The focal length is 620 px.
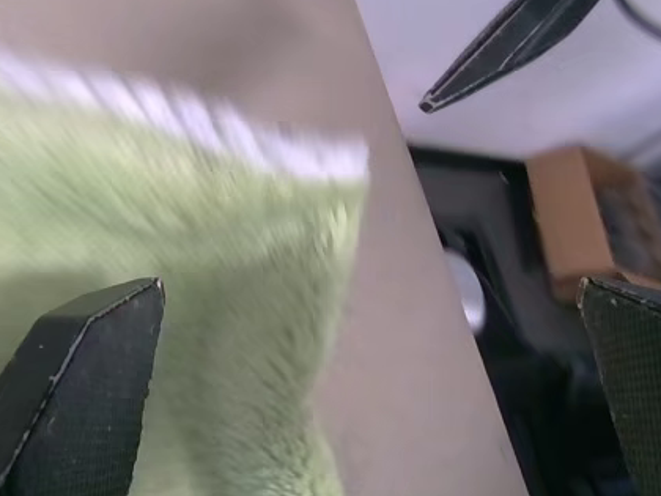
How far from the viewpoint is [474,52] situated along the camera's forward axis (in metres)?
0.159

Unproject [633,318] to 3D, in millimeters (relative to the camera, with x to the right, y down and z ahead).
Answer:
(43, 10, 88)

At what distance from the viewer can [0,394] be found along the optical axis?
0.064 m

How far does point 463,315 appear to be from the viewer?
0.250m

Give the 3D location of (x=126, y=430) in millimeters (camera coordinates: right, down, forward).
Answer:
(-28, 25, 84)

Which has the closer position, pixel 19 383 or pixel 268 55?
pixel 19 383

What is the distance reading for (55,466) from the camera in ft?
0.206

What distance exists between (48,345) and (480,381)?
0.195m

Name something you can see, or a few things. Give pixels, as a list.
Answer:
- brown box (581,207)

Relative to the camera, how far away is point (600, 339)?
9.8 centimetres

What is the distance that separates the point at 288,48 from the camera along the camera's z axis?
0.278 metres

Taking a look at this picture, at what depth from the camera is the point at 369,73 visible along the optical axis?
0.301 meters

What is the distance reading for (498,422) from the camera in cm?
23.3

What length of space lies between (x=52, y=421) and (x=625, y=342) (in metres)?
0.076

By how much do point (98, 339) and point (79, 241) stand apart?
1.82 inches

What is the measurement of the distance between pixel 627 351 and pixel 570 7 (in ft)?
0.364
